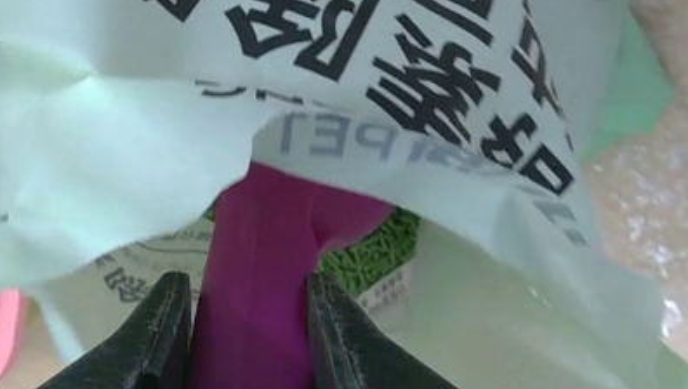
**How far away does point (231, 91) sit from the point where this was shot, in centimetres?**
Approximately 11.1 centimetres

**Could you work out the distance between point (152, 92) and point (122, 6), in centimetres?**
Approximately 2.0 centimetres

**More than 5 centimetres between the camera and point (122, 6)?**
Yes

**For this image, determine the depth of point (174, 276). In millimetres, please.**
Approximately 135 millimetres

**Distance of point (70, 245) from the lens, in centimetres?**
Approximately 10.9 centimetres

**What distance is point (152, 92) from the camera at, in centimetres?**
Approximately 10.7 centimetres

